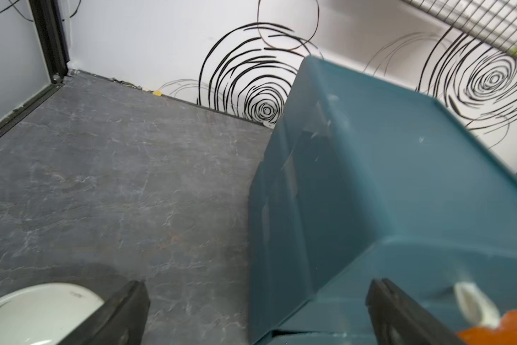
[request] How should I move — left/right, up/down — so the gripper aims at the white bowl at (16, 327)? A rough figure will do.
[reply] Shift 0.19 m to the left and 0.11 m down.
[request] If the hand keeps moving straight where it points, how far until the fingertips are level with the white bowl? A rough figure will do.
[reply] Estimated 0.04 m.
